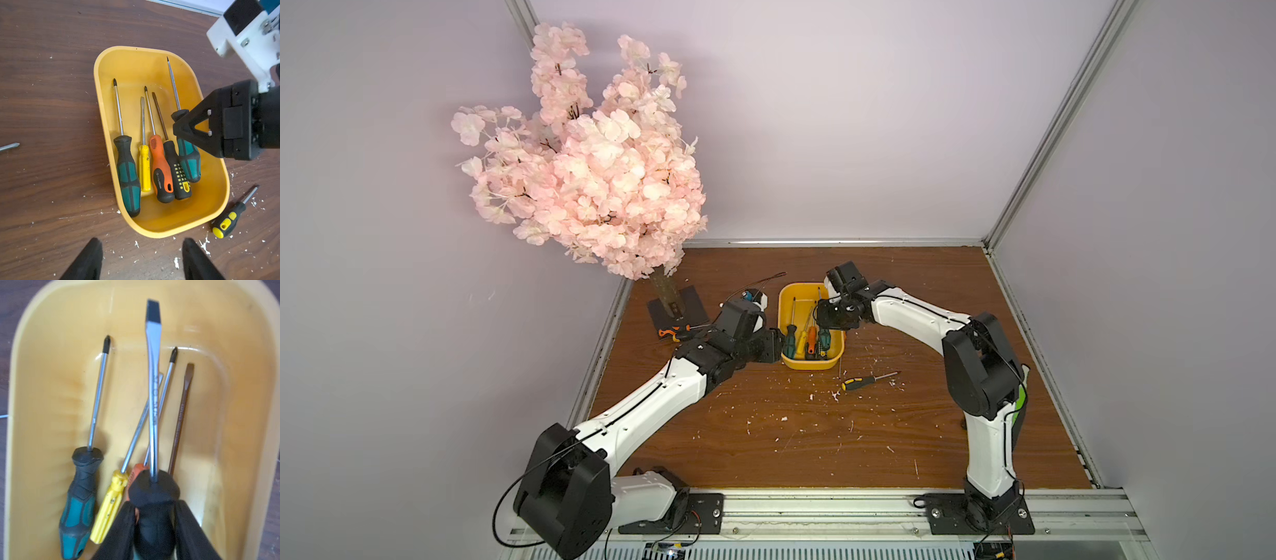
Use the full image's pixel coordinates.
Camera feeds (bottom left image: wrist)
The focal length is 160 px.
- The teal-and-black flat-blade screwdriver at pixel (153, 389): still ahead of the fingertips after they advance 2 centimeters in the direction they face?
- No
